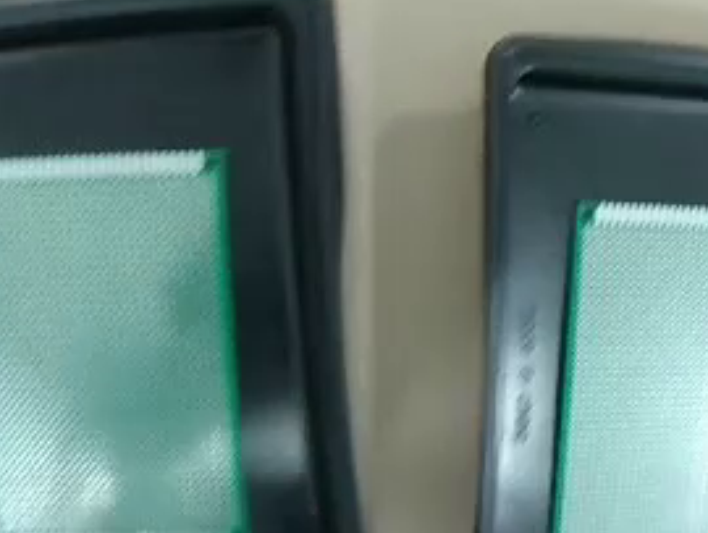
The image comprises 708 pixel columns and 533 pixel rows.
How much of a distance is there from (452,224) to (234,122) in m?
0.07

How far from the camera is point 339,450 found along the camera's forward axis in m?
0.25

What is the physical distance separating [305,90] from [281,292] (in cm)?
6.2

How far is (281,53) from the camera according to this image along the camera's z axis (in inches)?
9.73

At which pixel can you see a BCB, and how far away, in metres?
(93,350), 0.268 metres

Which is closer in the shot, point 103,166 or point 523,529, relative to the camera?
point 103,166

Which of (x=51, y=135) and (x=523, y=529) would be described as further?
(x=523, y=529)

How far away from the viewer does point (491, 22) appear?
260 mm

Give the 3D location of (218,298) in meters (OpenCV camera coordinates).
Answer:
(-0.038, 0.009, 0.266)

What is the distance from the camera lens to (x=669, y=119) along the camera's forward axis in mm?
268

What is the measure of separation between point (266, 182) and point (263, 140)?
0.01 metres

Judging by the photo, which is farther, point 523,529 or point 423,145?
point 523,529

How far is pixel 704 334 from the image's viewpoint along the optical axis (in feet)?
0.93

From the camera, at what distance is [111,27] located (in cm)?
23.8

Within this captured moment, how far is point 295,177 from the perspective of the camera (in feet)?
0.83

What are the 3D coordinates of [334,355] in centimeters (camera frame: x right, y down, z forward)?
(-0.5, 2.3, 24.5)

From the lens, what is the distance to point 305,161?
0.24 meters

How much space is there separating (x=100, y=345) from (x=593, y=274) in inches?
5.79
